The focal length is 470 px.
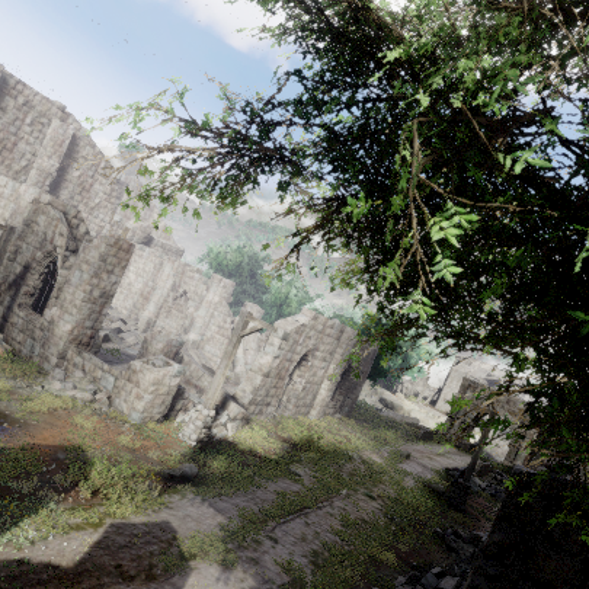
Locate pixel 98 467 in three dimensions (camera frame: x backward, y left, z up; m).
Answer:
(-11.18, 4.83, -4.27)

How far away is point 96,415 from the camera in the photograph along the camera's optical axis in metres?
14.4

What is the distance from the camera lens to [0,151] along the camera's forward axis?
91.2 feet

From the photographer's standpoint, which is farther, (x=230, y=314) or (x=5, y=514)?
(x=230, y=314)

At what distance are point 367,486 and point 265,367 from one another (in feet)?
22.2

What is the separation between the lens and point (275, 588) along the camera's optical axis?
8995mm

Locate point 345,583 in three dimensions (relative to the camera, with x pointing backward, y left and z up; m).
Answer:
(-10.46, -1.17, -6.68)

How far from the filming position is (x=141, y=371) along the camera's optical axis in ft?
50.2

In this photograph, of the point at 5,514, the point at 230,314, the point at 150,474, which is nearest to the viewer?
the point at 5,514

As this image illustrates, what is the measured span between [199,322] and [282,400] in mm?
10111

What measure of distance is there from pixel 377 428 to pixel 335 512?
20.0 m

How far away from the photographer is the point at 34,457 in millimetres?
10368

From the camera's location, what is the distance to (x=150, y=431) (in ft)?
49.0

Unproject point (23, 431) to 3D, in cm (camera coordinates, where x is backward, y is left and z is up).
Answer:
(-1141, 678, -345)

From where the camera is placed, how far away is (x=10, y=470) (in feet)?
30.9

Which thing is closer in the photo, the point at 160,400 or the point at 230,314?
the point at 160,400

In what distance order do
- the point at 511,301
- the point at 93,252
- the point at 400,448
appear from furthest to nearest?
the point at 400,448 → the point at 93,252 → the point at 511,301

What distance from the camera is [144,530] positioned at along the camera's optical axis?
9.12 meters

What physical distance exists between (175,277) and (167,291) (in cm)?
122

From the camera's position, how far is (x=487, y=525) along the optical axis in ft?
66.1

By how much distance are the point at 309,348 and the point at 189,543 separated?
51.0 ft

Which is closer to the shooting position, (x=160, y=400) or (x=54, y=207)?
(x=160, y=400)

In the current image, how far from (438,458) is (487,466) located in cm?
401
